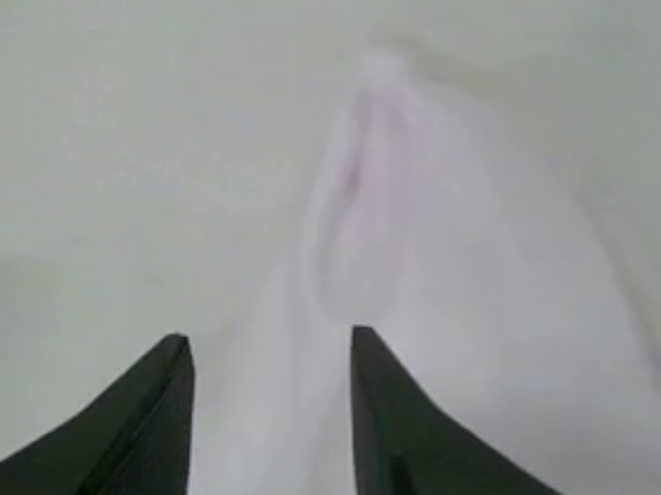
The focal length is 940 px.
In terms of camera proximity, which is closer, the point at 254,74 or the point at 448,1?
the point at 448,1

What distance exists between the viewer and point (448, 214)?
28.8cm

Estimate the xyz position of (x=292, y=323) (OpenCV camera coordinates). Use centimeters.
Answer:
(-1.3, 2.6, 32.4)

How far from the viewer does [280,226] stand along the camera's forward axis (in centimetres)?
33.2

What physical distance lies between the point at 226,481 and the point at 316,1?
0.576 ft

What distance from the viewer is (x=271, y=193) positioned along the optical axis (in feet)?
1.102

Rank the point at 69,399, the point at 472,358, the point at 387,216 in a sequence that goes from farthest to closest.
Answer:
1. the point at 69,399
2. the point at 387,216
3. the point at 472,358

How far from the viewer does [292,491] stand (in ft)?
1.042

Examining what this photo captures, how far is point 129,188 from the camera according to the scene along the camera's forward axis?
0.389 metres

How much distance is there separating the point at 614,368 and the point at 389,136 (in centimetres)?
10.3

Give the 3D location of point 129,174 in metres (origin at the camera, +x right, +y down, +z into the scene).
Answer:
(-0.085, -0.031, 0.390)

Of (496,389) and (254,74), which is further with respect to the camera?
(254,74)

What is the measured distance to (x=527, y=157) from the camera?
27.2 cm

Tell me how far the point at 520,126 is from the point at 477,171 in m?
0.019

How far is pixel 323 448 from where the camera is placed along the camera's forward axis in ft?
1.020

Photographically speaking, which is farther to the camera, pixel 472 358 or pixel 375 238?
pixel 375 238

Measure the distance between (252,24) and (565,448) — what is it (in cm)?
19.1

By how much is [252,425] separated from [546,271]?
125 millimetres

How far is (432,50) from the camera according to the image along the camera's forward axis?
0.973 feet

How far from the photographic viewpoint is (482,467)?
0.298 ft

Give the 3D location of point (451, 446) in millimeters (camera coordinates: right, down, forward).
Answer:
(12, 20, 96)

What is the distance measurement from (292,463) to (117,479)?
9.22 inches

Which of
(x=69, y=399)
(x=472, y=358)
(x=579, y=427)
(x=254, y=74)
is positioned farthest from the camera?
(x=69, y=399)
